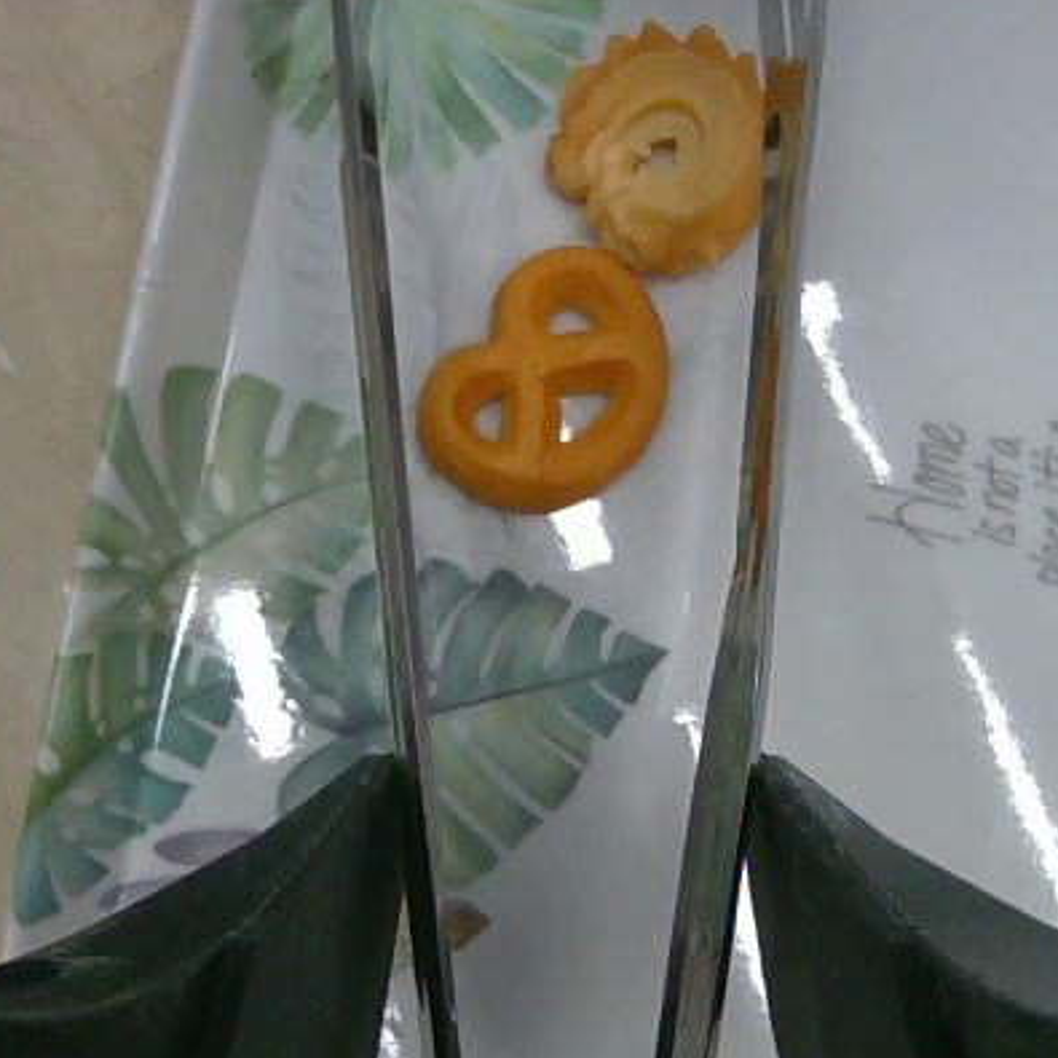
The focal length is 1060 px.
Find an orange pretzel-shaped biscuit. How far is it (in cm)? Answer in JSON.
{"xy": [531, 472], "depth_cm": 17.7}
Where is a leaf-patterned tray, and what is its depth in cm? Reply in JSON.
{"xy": [218, 681], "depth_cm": 17.9}
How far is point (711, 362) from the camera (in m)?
0.185
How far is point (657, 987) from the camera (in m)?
0.183
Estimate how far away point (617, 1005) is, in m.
0.182
